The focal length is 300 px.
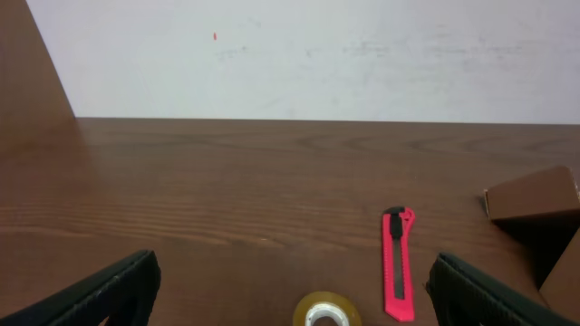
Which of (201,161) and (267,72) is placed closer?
(201,161)

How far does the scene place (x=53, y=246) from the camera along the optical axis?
33.1cm

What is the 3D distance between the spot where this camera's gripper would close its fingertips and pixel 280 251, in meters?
0.232

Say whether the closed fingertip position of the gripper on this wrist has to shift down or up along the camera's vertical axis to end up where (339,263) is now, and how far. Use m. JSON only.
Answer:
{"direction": "down", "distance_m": 0.069}

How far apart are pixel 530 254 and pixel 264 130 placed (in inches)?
17.31

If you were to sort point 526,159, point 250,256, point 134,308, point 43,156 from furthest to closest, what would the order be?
point 43,156
point 526,159
point 250,256
point 134,308

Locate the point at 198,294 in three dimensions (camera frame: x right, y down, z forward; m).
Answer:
(-0.088, 0.123, 0.275)

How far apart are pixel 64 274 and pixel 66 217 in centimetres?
10.4

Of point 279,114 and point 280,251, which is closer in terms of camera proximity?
point 280,251

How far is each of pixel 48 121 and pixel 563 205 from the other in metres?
0.815

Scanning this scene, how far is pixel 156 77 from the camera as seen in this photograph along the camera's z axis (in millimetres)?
575

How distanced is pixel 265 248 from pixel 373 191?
17.3 cm

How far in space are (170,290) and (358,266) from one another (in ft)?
0.607

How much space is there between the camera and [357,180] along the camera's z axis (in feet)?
1.399

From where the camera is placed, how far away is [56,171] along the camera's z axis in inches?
18.56

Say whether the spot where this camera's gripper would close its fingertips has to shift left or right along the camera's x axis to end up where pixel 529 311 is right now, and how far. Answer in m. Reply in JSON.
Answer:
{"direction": "right", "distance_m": 0.050}

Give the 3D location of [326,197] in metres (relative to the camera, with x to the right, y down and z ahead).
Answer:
(0.047, 0.046, 0.395)

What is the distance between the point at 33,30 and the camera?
1.786 ft

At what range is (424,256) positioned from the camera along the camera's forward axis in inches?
12.05

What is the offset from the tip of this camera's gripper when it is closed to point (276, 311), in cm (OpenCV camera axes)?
(-1.2, 9.7, 16.4)

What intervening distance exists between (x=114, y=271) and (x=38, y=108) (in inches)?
27.00

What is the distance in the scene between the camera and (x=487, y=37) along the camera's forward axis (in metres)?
0.490

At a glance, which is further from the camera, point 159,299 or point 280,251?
point 280,251

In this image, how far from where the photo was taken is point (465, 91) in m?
0.543

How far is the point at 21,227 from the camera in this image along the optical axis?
0.360m

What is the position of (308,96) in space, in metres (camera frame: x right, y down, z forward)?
(0.032, -0.130, 0.571)

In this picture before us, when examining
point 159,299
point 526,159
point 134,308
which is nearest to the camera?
point 134,308
